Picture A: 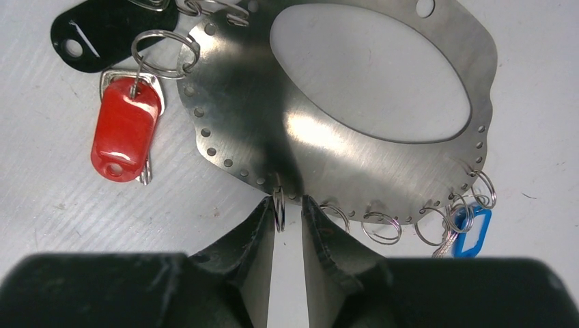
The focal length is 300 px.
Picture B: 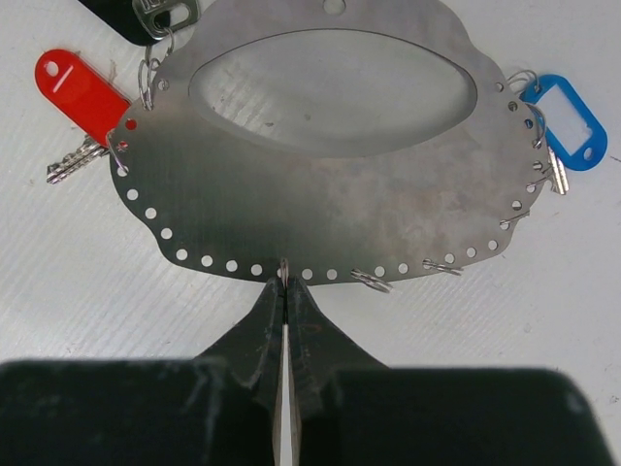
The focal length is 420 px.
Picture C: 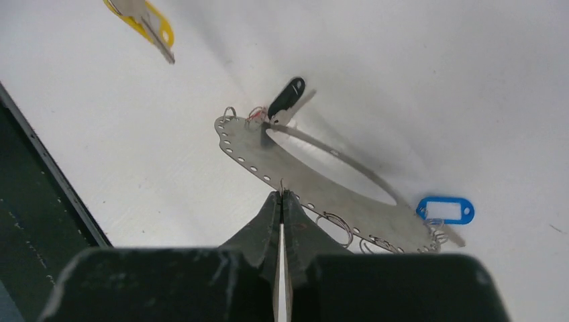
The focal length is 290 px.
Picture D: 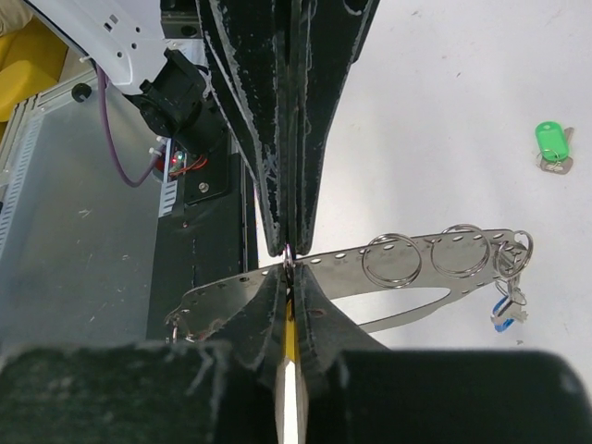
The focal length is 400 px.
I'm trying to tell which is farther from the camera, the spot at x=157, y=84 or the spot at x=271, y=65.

spot at x=157, y=84

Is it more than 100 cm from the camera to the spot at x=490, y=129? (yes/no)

No.

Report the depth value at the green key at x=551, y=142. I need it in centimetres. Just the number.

38.0

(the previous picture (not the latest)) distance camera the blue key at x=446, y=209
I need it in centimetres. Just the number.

24.9

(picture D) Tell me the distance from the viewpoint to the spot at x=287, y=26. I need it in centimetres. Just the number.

10.5

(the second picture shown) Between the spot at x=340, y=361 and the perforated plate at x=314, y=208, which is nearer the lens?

spot at x=340, y=361

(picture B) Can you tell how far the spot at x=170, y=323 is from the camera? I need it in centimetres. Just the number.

21.0

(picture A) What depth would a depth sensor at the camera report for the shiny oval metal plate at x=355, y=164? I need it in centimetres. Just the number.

16.0

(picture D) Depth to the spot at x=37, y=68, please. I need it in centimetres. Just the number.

219.7

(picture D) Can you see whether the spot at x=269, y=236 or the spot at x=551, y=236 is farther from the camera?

spot at x=551, y=236

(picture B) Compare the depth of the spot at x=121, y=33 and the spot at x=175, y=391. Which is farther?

spot at x=121, y=33

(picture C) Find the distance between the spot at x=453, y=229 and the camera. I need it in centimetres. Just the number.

24.8

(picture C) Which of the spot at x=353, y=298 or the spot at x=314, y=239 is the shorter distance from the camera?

spot at x=353, y=298

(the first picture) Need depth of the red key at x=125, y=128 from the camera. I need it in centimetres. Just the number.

12.6

